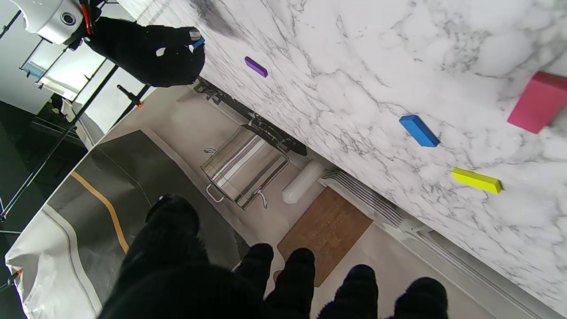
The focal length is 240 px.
Tell me how far into the scene the pink domino sits, measured from the camera. Tell me briefly.
=> I'd estimate 13.8 cm.
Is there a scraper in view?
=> no
Depth to the spot at pixel <250, 228>, please. Tell me briefly.
=> Maybe 75.6 cm.
